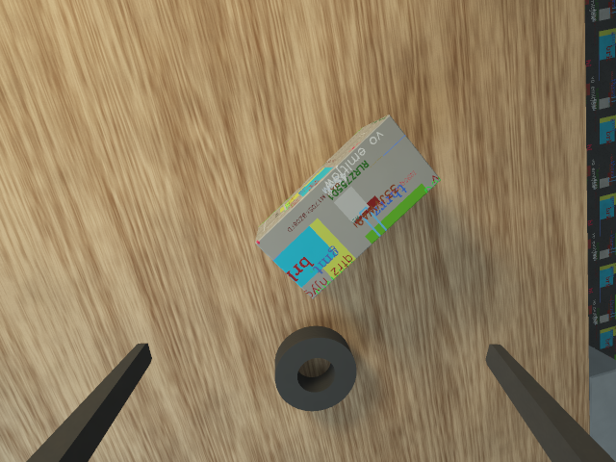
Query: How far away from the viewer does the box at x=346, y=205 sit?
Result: 18.6 centimetres
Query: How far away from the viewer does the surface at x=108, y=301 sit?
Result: 23.8 centimetres
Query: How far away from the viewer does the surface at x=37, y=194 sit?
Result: 21.7 centimetres
